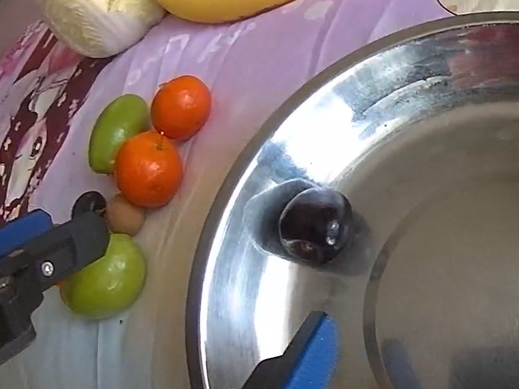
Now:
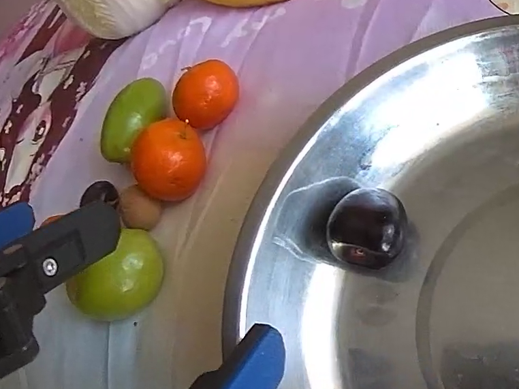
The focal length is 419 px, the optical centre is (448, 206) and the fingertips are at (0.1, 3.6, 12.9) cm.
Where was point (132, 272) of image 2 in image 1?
[116, 273]
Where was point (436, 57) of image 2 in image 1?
[379, 61]
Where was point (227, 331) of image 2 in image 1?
[191, 325]
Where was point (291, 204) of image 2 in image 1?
[250, 204]
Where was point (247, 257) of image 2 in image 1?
[207, 255]
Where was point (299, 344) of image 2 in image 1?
[254, 334]
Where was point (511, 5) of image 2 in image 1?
[460, 6]
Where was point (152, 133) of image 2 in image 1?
[132, 145]
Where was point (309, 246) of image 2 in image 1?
[266, 243]
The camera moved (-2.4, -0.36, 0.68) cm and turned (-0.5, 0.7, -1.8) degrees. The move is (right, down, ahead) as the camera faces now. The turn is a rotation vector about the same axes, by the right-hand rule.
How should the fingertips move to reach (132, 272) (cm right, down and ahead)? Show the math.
Same point in image 1: (116, 273)
Lens distortion: too large to triangulate
Estimated depth ≈ 14.3 cm
Right of the camera ≈ -13.8 cm
Down from the camera ≈ 2.9 cm
From the fingertips = (right, down, depth) − fingertips = (-13.8, 2.9, 14.3) − (0.1, 3.6, 12.9) = (-13.9, -0.7, 1.4) cm
If I closed now, would that point be between the fingertips? no
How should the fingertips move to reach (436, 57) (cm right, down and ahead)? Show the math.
Same point in image 1: (379, 61)
Lens distortion: small
With the camera's turn undone = (379, 61) rotated by (0.5, -0.7, 1.8) degrees = (378, 54)
Parallax in x = 378 − 436 = -58 px
Pixels from centre = 378 − 448 = -70 px
Depth = (focal length × move right − pixels from centre × move ahead) / parallax = (419 × (-2.4) − (-70) × 0.68) / (-58) = (-1005.6 − (-47.6)) / (-58) = -958 / (-58) = 16.5 cm
Right of the camera ≈ -0.5 cm
Down from the camera ≈ -6.2 cm
From the fingertips = (right, down, depth) − fingertips = (-0.5, -6.2, 16.5) − (0.1, 3.6, 12.9) = (-0.6, -9.8, 3.6) cm
If I closed now, would that point be between the fingertips? no
